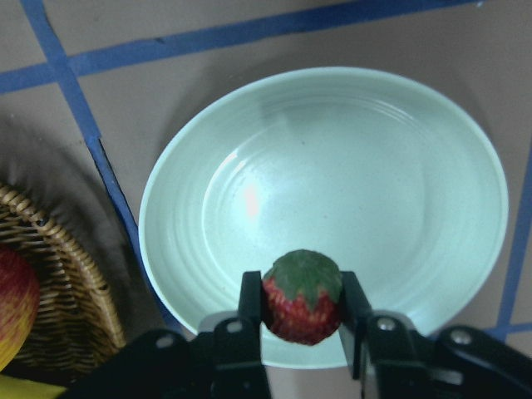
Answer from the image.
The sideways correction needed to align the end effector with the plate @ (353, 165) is 3 cm to the right.
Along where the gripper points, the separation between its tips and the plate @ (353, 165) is 6 cm.
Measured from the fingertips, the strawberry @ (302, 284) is 3 cm away.
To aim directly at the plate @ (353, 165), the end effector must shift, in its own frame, up.
